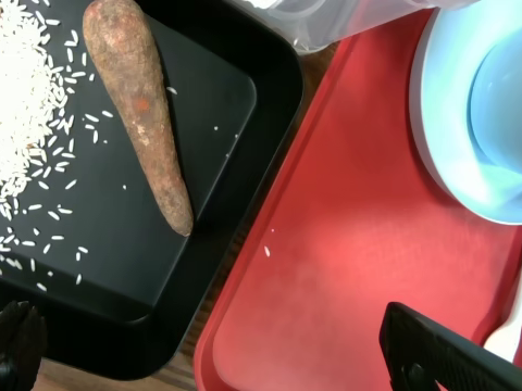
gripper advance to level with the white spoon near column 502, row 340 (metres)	0.125
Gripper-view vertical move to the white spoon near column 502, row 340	down
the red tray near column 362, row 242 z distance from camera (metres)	0.241
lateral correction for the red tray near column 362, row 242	right
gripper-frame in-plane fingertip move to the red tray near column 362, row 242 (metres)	right by 0.103; down by 0.062
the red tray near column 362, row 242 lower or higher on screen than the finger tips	higher
